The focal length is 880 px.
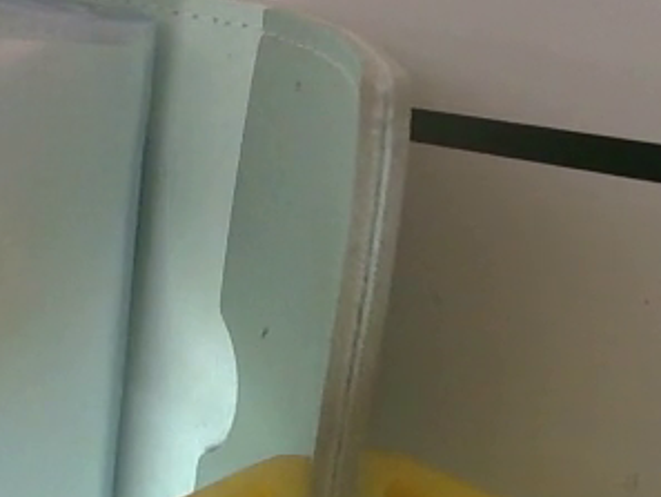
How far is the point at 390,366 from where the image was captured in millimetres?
112

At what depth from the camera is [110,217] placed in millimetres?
118

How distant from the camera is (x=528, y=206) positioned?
3.87 inches

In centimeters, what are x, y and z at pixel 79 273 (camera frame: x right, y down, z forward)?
(-3.4, 0.3, 11.7)

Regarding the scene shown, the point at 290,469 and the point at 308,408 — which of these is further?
the point at 308,408

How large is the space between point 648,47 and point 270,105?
4.5cm

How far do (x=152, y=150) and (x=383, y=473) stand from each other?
57 mm

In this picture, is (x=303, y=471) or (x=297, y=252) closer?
(x=303, y=471)

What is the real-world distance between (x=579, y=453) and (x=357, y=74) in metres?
0.049

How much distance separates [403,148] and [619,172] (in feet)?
0.082

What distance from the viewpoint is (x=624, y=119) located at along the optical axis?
0.091 metres

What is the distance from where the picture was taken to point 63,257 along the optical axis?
11.5cm

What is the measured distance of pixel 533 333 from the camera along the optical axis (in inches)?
3.97

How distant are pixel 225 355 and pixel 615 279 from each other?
0.170ft

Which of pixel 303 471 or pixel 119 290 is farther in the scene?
pixel 119 290

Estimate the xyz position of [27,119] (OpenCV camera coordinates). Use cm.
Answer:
(-3.7, -1.6, 10.6)

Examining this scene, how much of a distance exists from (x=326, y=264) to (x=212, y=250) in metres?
0.020

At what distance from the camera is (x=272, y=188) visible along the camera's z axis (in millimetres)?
109

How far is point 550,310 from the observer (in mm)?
99

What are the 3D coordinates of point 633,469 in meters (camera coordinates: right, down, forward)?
(0.033, 0.024, 0.098)

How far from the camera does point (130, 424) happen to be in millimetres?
133
